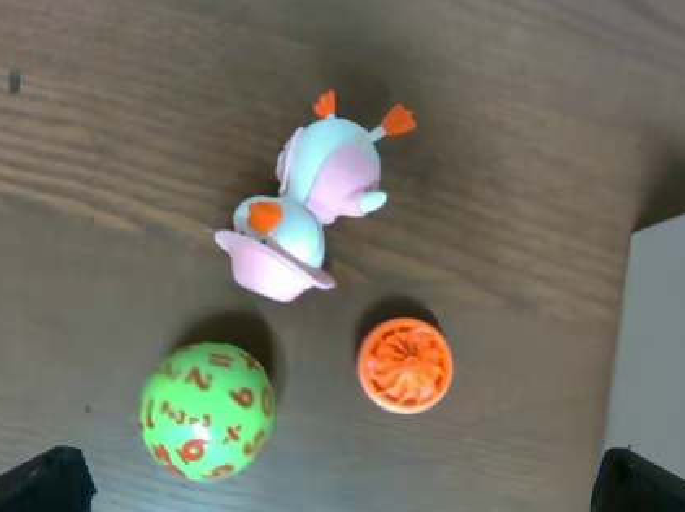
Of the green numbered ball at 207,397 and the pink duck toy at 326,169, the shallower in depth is the green numbered ball.
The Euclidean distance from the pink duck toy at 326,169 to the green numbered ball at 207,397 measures 0.127 m.
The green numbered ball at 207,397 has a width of 0.059 m.
